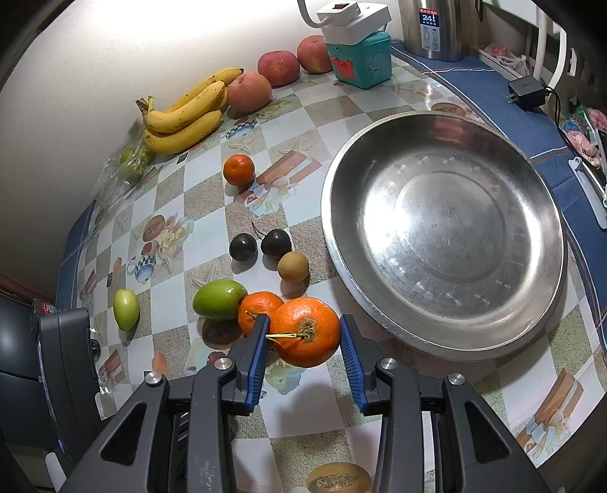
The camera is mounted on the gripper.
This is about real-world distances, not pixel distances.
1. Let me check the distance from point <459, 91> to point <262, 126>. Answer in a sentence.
The segment joining point <459, 91> and point <262, 126> has a length of 12.2 in.
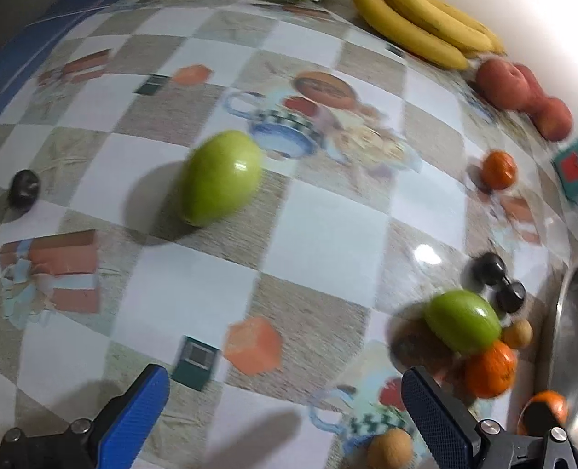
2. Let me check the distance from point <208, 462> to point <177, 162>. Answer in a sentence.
The segment joining point <208, 462> and point <177, 162> has a length of 6.9 in.
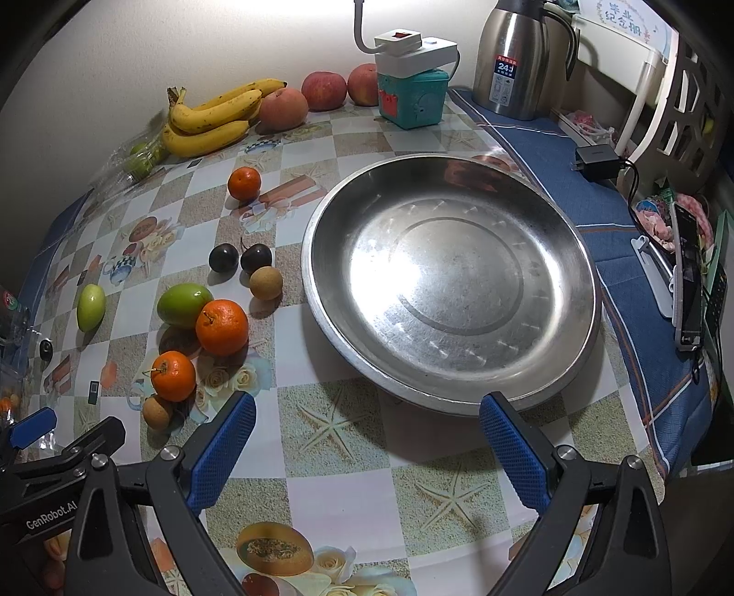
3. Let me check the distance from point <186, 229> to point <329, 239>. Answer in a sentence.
The segment joining point <186, 229> and point <329, 239> has a length of 7.2 in.
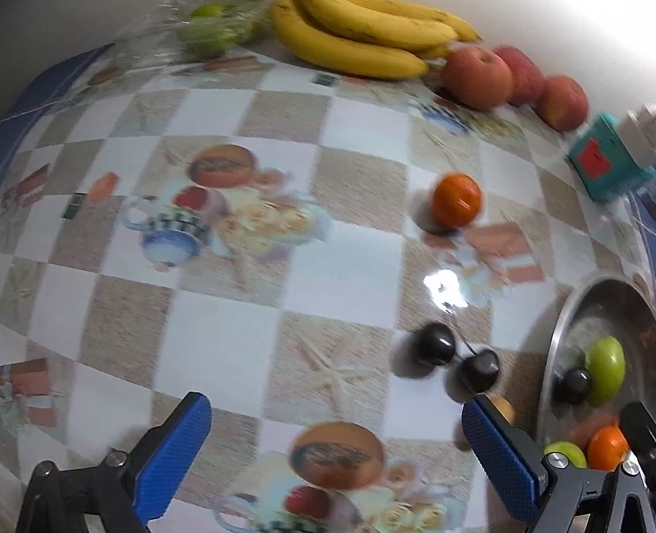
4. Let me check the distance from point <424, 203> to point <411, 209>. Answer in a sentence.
The segment joining point <424, 203> and point <411, 209> has a length of 0.5 in.
